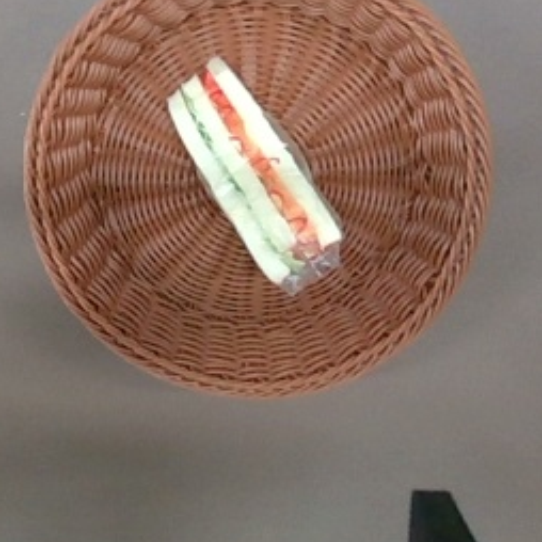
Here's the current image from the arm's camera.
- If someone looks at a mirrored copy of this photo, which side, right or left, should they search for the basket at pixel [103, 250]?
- Right.
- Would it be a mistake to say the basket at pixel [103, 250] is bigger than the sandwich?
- No.
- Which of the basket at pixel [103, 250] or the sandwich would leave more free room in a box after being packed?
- The sandwich.
